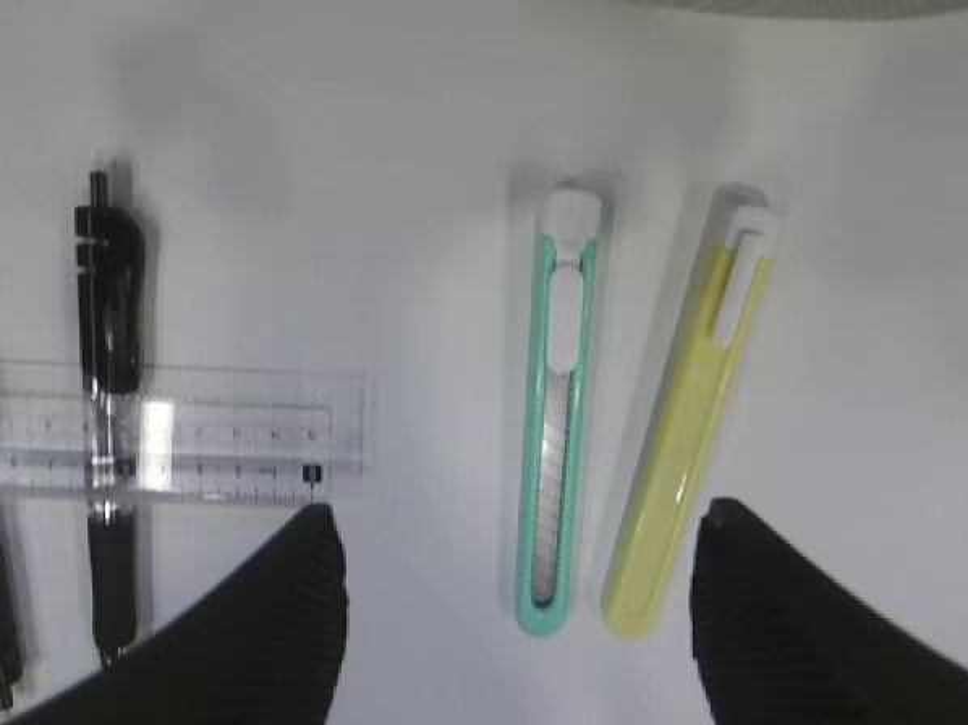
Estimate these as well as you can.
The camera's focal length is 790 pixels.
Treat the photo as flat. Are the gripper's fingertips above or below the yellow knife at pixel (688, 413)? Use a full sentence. In the photo, the gripper's fingertips are below the yellow knife at pixel (688, 413).
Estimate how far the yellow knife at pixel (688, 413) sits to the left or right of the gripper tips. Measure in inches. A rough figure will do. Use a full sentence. Centering the tool tip on the yellow knife at pixel (688, 413) calls for a sideways translation of 2 in to the right.
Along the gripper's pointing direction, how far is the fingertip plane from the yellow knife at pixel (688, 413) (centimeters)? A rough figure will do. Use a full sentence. The along-axis distance from the fingertips to the yellow knife at pixel (688, 413) works out to 9 cm.
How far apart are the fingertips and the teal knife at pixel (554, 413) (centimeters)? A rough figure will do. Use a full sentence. The distance separating the teal knife at pixel (554, 413) from the fingertips is 11 cm.
